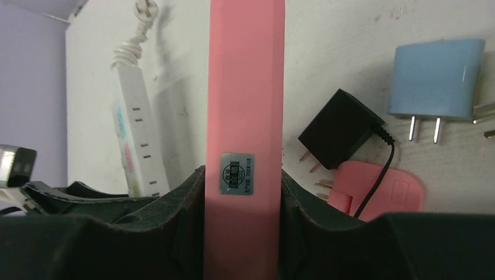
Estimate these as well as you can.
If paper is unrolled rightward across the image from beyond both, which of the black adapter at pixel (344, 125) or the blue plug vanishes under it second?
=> the blue plug
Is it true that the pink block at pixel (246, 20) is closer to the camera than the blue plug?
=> yes
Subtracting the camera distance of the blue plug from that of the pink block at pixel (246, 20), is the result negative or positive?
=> negative
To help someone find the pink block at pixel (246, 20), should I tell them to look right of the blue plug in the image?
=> no
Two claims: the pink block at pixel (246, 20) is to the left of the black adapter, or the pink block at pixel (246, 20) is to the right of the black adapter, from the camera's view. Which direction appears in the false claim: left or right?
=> right
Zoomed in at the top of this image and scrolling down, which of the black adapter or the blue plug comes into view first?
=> the blue plug
